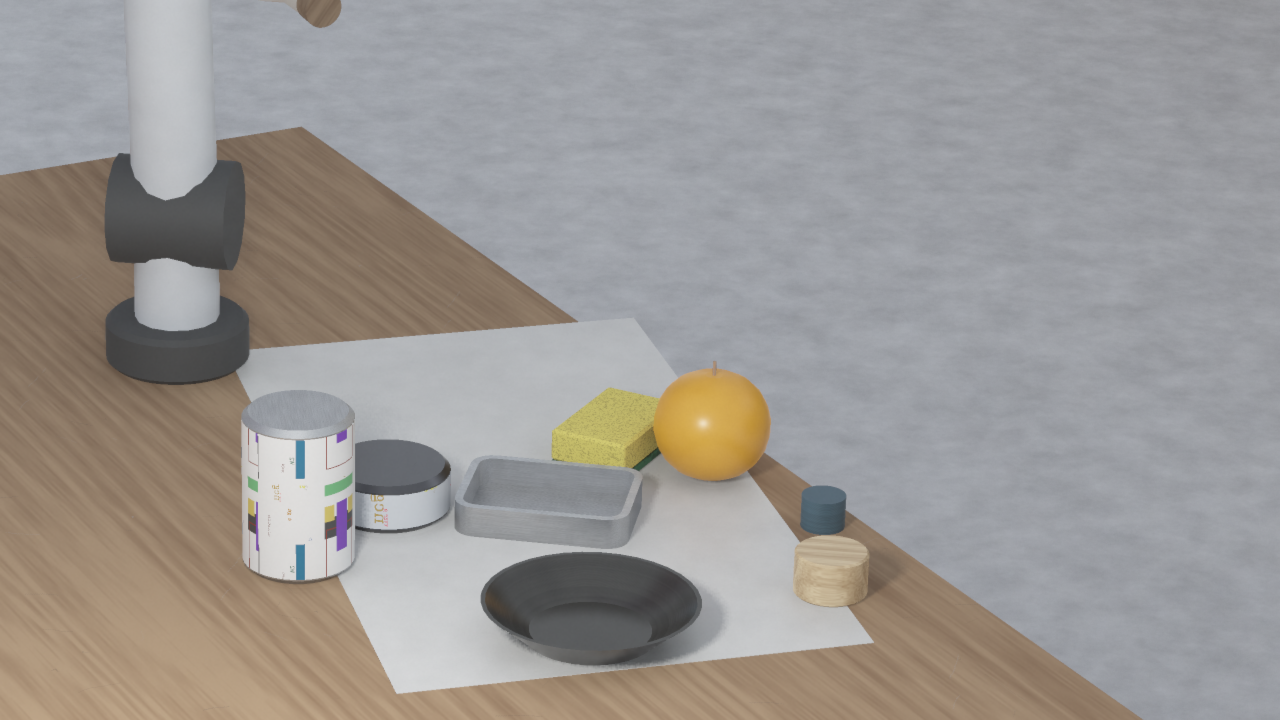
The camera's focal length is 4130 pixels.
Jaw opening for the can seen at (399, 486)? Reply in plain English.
Something like 7 cm.
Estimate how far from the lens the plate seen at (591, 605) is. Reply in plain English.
Maybe 268 cm.
